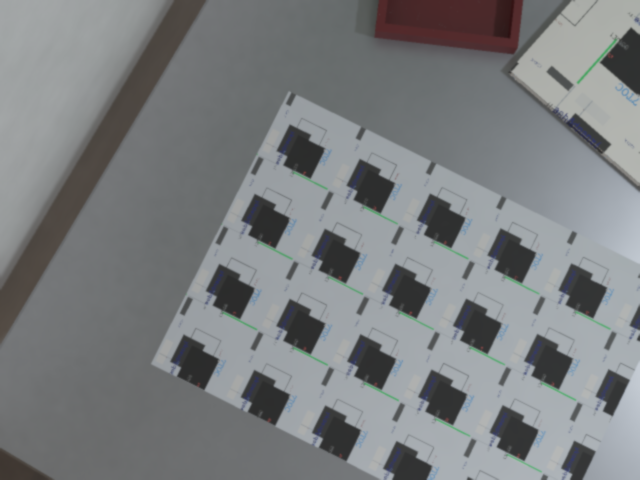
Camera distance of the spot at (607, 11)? ~0.991 meters.
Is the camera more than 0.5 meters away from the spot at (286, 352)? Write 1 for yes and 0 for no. 1
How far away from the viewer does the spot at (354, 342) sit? ~0.982 meters.
